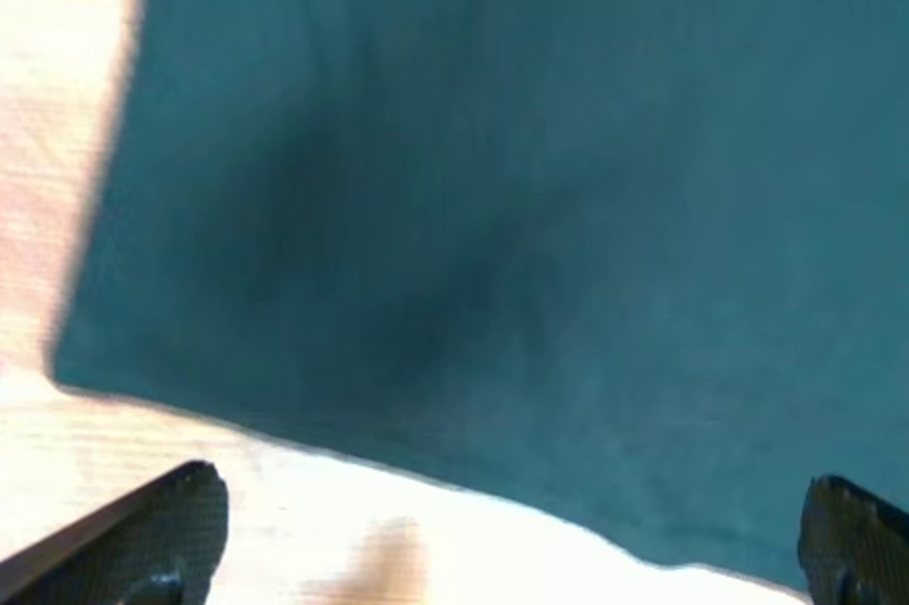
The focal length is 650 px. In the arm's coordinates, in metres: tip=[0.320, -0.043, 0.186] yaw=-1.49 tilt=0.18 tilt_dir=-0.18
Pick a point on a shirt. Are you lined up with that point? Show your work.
Shirt: at (636, 211)
Where the gripper would land: (495, 226)
Error right in the image ≈ 0.061 m
Error up in the image ≈ 0.007 m
Image right, in the arm's axes = (cos(yaw), sin(yaw)) = (cos(-1.49), sin(-1.49)) = (0.081, -0.997)
Image up, in the arm's axes = (-sin(yaw), cos(yaw)) = (0.997, 0.081)
Move = error right · image right + error up · image up = 0.061 · (0.081, -0.997) + 0.007 · (0.997, 0.081) = (0.012, -0.060) m
New position = tip + move = (0.320, -0.043) + (0.012, -0.060) = (0.332, -0.103) m
Length of the move = √(0.012² + (-0.060)²) = 0.061 m
Lined up (within 0.02 m)? 0.061 ≥ 0.02, so no
